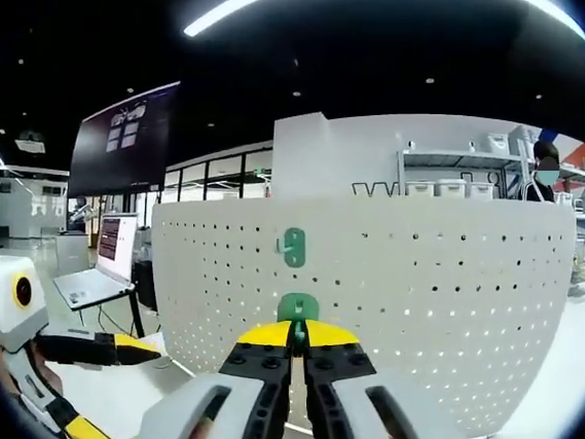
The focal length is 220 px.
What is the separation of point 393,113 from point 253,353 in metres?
3.12

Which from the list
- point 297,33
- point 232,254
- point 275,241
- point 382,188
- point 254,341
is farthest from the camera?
point 382,188

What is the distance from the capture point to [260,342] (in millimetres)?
79

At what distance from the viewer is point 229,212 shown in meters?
0.29

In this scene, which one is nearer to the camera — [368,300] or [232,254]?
[368,300]

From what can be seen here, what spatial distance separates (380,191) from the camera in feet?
8.10

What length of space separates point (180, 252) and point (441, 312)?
1.284ft

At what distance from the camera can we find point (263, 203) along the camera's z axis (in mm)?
263

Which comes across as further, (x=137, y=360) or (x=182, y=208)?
(x=182, y=208)

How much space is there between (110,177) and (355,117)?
2.83 metres

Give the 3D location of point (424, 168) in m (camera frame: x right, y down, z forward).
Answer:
(1.554, -0.609, 2.188)

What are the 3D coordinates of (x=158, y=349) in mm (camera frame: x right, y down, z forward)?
(-353, 341, 418)

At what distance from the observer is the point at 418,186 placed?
1.80 m

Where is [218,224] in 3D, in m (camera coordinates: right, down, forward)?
(-0.105, 0.007, 0.298)

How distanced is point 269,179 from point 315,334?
3.78 meters

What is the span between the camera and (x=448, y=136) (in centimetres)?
206.4

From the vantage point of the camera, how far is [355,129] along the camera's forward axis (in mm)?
2621

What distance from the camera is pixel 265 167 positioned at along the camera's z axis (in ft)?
12.46

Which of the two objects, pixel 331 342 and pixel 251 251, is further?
pixel 251 251

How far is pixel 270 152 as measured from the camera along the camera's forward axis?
3.76 meters

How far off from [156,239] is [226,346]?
0.26 metres

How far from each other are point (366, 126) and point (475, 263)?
282.0 centimetres

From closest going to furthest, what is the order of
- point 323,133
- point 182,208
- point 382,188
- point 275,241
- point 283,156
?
point 275,241, point 182,208, point 382,188, point 323,133, point 283,156
